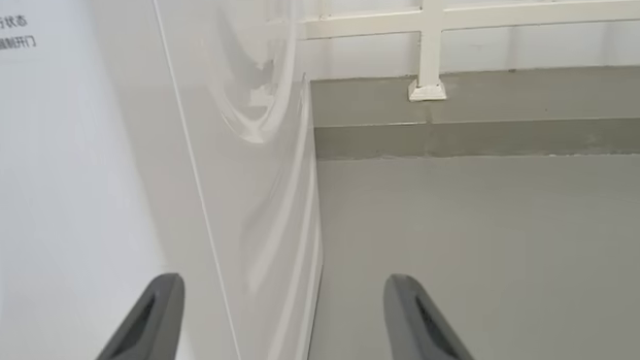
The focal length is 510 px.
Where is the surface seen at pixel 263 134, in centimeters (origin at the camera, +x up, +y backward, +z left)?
(3.5, -39.6, 4.5)

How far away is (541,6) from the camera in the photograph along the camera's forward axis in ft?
3.553

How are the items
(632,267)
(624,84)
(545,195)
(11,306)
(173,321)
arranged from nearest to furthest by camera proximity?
(173,321), (11,306), (632,267), (545,195), (624,84)

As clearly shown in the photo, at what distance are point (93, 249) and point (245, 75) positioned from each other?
0.179 meters

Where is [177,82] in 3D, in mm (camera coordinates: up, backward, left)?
(43, -227, 64)

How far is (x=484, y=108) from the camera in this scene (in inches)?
43.05

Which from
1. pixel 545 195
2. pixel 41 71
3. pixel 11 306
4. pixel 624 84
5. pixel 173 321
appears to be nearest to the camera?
pixel 173 321

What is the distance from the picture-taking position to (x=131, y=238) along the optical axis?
0.660 ft

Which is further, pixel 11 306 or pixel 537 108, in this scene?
pixel 537 108

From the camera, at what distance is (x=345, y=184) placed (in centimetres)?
102.2

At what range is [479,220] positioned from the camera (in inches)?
34.62

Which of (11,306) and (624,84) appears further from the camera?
(624,84)

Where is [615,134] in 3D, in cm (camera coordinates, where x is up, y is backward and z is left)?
(8.1, -101.6, -54.8)

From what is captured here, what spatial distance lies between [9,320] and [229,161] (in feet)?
0.485

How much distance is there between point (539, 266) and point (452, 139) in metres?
0.361

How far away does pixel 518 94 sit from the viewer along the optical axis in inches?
44.94

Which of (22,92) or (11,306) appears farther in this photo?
(11,306)

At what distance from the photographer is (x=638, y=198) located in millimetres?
904

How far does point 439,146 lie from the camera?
1069 mm

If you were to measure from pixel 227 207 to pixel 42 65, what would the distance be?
0.146 meters

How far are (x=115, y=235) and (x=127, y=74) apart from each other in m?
0.065

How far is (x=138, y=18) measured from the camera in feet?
0.632

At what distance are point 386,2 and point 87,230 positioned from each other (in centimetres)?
106.5
